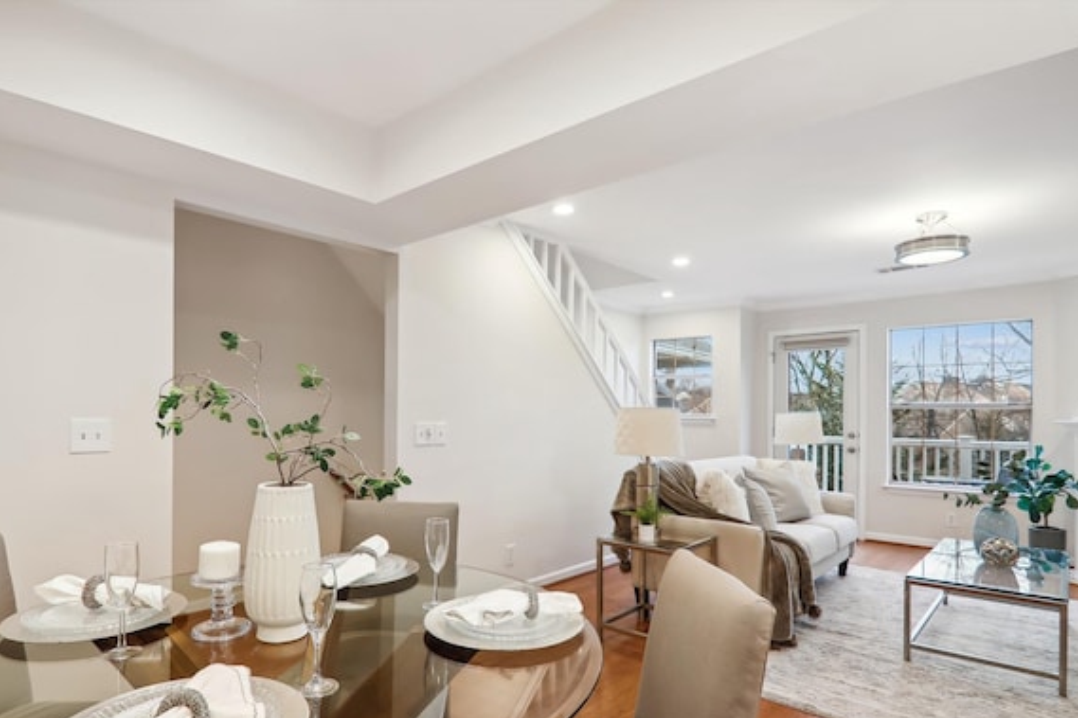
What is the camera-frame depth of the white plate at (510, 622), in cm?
130.8
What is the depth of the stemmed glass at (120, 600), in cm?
120.3
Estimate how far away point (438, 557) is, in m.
1.503
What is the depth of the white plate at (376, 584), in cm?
174.8
